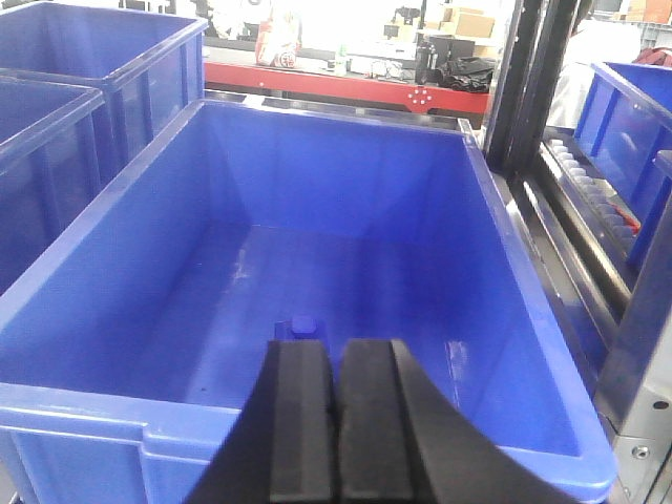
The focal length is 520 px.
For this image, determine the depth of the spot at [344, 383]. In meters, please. 0.095 m.
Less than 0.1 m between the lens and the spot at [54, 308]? No.
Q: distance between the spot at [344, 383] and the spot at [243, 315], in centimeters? 48.3 cm.
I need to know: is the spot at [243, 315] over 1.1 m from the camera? No.
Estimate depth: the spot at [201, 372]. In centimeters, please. 48.9 cm.
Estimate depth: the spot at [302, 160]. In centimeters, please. 67.5 cm.
